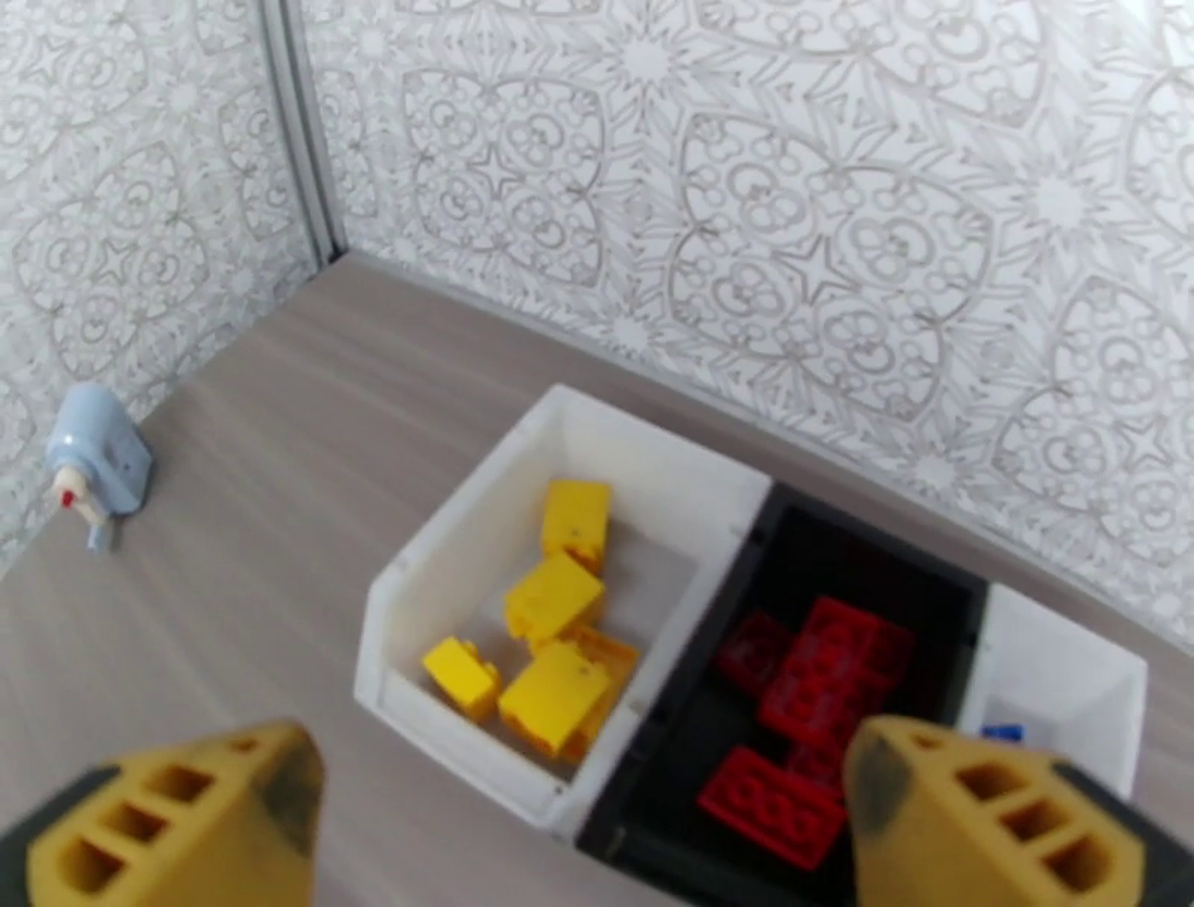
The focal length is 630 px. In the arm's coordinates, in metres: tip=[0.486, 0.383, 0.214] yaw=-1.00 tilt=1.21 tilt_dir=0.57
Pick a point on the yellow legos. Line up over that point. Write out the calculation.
Yellow legos: pixel (552, 633)
Where the gripper would land: (606, 852)
Gap right in the image ~ -0.023 m
Gap up in the image ~ 0.104 m
Image right, in the arm's axes = (cos(yaw), sin(yaw)) = (cos(-1.00), sin(-1.00)) = (0.540, -0.841)
Image up, in the arm's axes = (-sin(yaw), cos(yaw)) = (0.841, 0.540)
Move = gap right * image right + gap up * image up = -0.023 * (0.540, -0.841) + 0.104 * (0.841, 0.540) = (0.075, 0.076) m
Target = tip + move = (0.486, 0.383) + (0.075, 0.076) = (0.561, 0.459) m
Distance to move = sqrt(0.075**2 + 0.076**2) = 0.107 m
Lined up already (within 0.02 m)? 0.107 >= 0.02, so no
